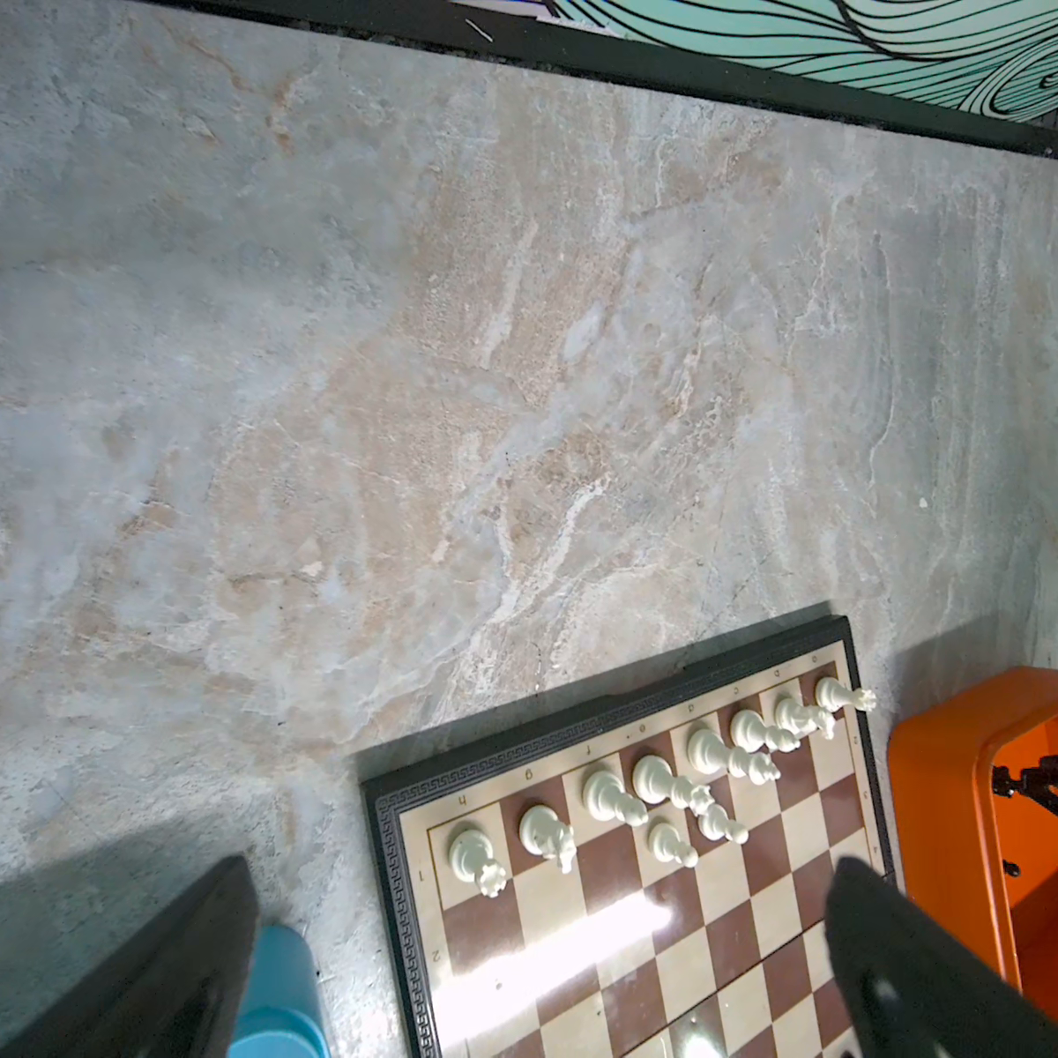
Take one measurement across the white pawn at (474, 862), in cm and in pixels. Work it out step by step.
Physical size: about 2.8 cm
Opposite edges: (460, 832), (492, 897)
Apparent size = sqrt((492 - 460)^2 + (897 - 832)^2) = 72 px
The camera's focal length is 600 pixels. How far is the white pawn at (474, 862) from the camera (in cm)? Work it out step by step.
Distance = focal length * physical size / apparent size = 600 * 2.8 / 72 = 23.3 cm
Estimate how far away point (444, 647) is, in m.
0.27
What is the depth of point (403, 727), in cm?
25.5
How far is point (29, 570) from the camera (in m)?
0.20
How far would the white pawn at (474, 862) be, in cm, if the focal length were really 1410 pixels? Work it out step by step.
Distance = focal length * physical size / apparent size = 1410 * 2.8 / 72 = 54.8 cm
